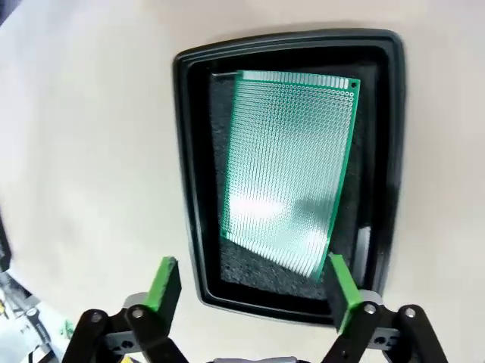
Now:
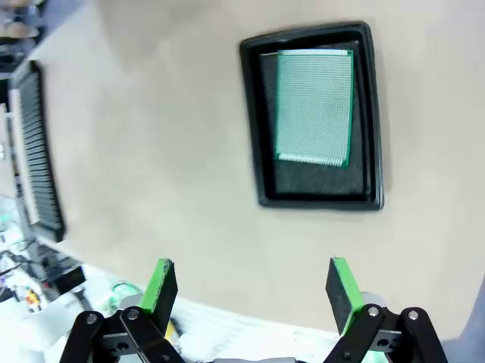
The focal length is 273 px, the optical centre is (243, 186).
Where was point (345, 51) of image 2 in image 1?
[348, 82]
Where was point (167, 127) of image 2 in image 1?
[89, 169]
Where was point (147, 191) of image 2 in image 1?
[77, 240]
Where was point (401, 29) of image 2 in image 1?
[444, 51]
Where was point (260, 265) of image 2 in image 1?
[211, 346]
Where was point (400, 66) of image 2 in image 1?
[437, 113]
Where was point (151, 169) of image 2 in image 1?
[78, 217]
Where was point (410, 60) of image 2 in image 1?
[453, 106]
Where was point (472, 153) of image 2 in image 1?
out of view
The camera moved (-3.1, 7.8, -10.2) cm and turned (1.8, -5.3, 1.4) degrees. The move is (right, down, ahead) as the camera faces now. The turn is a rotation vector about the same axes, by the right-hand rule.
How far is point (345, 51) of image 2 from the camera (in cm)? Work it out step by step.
Same point in image 1: (348, 82)
Lens distortion: too large to triangulate
Depth ≈ 23.7 cm
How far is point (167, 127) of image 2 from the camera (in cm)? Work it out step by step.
Same point in image 1: (89, 169)
Lens distortion: too large to triangulate
Depth ≈ 37.4 cm
